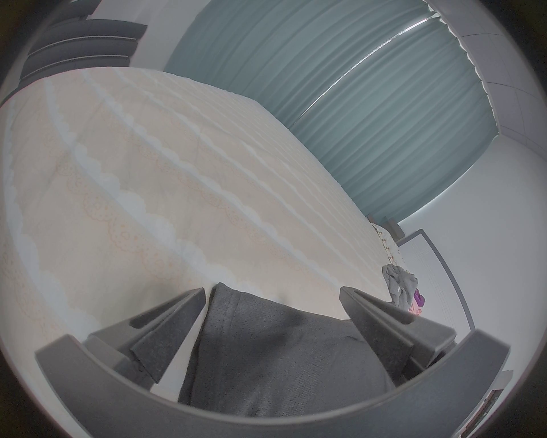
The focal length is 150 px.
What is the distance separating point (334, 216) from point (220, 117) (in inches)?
15.78

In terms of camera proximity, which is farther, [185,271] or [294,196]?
[294,196]

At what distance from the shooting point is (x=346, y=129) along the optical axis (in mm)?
1158

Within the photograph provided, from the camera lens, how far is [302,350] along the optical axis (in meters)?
0.10

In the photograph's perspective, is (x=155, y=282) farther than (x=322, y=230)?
No

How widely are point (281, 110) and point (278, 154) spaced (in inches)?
45.90

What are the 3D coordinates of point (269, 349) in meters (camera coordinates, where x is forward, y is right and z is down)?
(0.087, -0.003, 0.096)

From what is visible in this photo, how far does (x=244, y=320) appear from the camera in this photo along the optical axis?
9.0cm

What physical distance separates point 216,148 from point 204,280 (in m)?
0.19

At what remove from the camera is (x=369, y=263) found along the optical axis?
44.3 cm

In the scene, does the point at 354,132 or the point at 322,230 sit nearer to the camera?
the point at 322,230

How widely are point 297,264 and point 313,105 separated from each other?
57.97 inches

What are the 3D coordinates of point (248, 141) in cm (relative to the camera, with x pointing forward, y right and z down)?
(30.2, -5.5, -17.4)

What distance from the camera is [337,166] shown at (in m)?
1.39

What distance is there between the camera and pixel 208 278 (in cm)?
9.9

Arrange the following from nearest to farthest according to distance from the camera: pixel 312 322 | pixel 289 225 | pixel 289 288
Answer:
1. pixel 312 322
2. pixel 289 288
3. pixel 289 225

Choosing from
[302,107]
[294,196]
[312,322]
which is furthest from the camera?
[302,107]

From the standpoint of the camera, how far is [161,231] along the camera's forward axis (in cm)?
9.0

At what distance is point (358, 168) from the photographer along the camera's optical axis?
52.94 inches

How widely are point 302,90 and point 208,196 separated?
1.50 metres

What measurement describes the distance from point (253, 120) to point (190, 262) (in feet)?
1.81

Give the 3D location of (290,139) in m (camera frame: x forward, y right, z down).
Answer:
(0.736, 0.092, -0.430)

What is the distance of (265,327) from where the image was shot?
95mm
